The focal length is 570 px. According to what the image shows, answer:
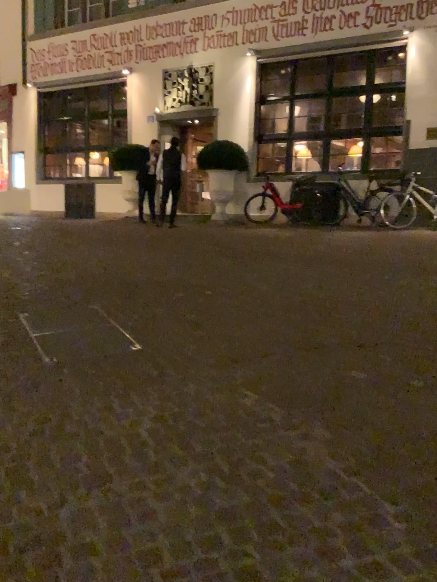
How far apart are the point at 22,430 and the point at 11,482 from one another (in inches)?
18.0

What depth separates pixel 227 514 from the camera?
7.09 feet

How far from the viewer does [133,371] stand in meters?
3.57

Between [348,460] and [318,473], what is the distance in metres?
0.19

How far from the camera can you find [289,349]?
3.99 metres

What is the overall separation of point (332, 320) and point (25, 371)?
7.88ft

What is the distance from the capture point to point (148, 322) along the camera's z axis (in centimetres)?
458

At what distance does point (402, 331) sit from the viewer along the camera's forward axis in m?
4.34

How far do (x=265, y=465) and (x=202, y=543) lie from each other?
22.6 inches

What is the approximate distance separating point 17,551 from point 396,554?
1.29 meters

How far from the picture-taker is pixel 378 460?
254 cm

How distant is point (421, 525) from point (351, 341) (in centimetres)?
211

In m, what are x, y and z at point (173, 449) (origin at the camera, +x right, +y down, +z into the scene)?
(-0.21, 0.73, 2.62)

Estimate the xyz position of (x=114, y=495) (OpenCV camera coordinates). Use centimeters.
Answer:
(-41, 81, 227)

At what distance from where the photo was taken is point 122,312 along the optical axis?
4.88 meters

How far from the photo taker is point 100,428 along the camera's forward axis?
2.82 metres

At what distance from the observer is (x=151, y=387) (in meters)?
3.32

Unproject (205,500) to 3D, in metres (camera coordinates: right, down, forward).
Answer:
(-0.05, 0.82, 2.24)
